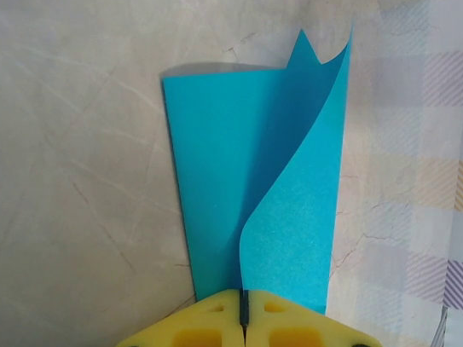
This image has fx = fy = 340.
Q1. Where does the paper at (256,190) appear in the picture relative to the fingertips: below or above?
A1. In the picture, the paper at (256,190) is above the fingertips.

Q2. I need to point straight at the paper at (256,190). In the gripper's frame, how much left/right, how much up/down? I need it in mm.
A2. Shift 3 mm right and 30 mm up.

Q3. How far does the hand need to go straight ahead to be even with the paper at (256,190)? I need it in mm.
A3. It's 14 mm.

